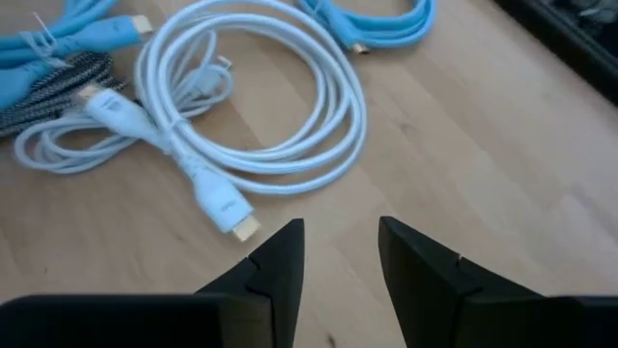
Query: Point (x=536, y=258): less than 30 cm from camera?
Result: Yes
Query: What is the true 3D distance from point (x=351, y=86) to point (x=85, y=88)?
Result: They're about 173 mm apart.
